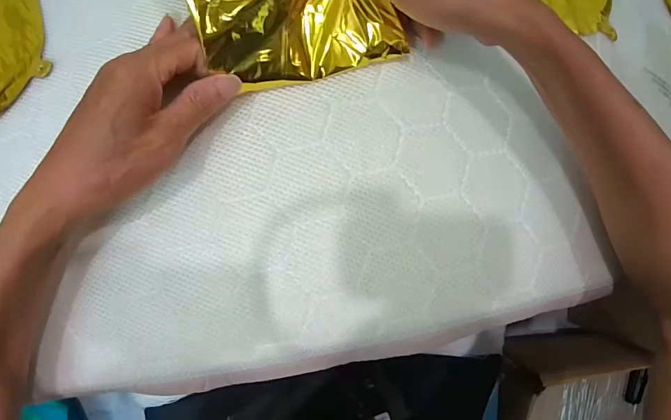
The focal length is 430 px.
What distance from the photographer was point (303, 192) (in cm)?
27.8

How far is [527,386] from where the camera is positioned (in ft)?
1.959

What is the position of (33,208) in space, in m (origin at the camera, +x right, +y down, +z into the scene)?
(-0.158, -0.008, 0.190)

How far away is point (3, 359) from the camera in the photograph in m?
0.186

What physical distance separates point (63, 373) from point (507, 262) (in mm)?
332

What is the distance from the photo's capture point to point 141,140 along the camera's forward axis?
0.694ft

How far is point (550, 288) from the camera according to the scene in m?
0.291

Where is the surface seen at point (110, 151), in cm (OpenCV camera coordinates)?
(-11.4, -3.5, 20.1)

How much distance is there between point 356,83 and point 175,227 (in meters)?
0.155

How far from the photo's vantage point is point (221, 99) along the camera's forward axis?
9.85 inches

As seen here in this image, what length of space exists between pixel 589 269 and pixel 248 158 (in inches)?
10.52

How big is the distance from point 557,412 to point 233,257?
833mm

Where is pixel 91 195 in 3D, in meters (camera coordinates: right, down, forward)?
(-0.127, -0.012, 0.202)

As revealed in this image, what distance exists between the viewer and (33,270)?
19.8cm

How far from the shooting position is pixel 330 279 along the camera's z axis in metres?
0.274

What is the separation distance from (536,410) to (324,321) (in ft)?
2.409

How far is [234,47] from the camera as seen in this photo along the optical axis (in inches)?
9.91
